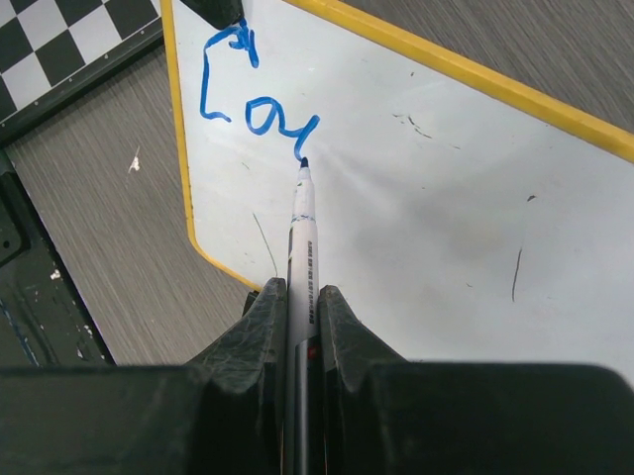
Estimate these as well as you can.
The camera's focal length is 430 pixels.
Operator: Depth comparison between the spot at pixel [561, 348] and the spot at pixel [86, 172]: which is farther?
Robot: The spot at pixel [86, 172], by depth.
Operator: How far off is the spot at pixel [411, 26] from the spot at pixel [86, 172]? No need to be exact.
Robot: Approximately 288 millimetres.
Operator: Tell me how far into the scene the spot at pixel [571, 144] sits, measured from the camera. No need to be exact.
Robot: Around 132 millimetres.
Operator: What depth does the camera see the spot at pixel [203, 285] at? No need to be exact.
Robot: 340 millimetres or so.
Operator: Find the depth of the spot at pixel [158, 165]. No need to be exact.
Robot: 349 millimetres or so.
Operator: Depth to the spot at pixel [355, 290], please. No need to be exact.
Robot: It's roughly 251 millimetres from the lens.
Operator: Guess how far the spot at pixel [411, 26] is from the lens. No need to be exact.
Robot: That's 320 millimetres.
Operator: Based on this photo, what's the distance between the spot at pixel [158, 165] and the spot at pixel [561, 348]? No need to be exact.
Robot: 307 millimetres or so.
